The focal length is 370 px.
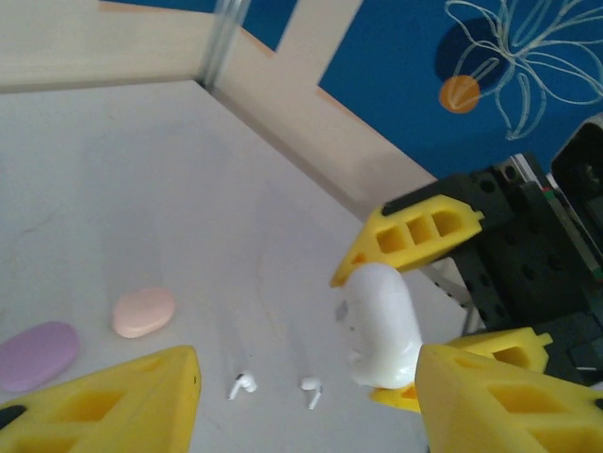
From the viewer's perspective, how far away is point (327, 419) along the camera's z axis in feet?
1.283

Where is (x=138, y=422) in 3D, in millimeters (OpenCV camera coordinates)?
(-28, 33, 62)

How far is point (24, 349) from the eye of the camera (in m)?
0.289

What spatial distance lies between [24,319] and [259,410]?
0.230 m

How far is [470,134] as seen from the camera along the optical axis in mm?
622

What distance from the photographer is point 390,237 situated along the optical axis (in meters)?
0.158

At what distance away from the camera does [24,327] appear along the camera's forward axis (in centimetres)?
32.0

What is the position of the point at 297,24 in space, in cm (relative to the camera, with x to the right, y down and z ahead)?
(-0.9, -38.4, 70.1)

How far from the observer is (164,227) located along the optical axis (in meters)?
0.470

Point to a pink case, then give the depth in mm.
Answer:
[143, 311], 355 mm

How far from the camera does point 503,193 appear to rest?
0.167 metres

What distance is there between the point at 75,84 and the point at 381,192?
0.571 meters

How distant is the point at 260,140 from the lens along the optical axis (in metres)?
0.734

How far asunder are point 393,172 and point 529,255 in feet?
1.884

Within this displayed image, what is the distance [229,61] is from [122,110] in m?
0.302

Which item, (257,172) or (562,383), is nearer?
(562,383)

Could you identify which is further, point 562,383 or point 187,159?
point 187,159

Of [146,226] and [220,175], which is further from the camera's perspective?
[220,175]

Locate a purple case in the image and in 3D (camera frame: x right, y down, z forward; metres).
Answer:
(36, 354), at (-0.210, 0.101, 0.290)
